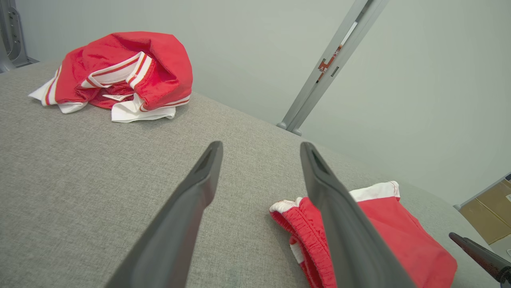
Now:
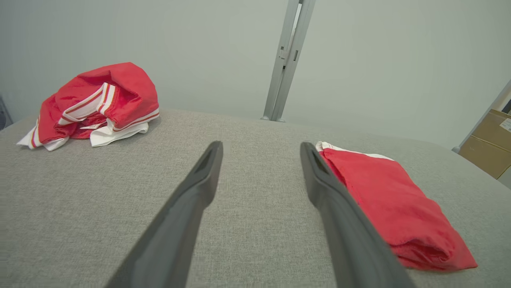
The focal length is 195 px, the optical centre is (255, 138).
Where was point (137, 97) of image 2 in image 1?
[174, 79]
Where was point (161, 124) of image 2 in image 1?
[188, 112]
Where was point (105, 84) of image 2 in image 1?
[142, 53]
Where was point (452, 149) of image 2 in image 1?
[454, 206]
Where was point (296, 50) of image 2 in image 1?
[337, 66]
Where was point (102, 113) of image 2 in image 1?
[132, 86]
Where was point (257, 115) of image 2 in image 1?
[277, 119]
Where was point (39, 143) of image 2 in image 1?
[54, 101]
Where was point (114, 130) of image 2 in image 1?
[140, 110]
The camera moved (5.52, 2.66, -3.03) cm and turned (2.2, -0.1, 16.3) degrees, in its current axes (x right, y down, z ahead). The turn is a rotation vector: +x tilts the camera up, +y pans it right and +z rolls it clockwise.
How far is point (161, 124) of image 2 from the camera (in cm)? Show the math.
In image 1: (188, 112)
Lens distortion: small
Corrected for the turn = (188, 112) rotated by (-2.2, 0.1, -16.3) degrees = (185, 139)
Shift in x = 185 − 161 = 24 px
Pixels from centre = 185 − 255 = -70 px
Depth = (focal length × move right − pixels from centre × move ahead) ÷ shift = (195 × 5.52 − (-70) × (-3.03)) ÷ 24 = (1076.4 − 212.1) ÷ 24 = 864.3 ÷ 24 = 36.0 cm
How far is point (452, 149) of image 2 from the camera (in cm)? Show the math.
In image 1: (454, 206)
Lens distortion: too large to triangulate
Depth ≈ 94.8 cm
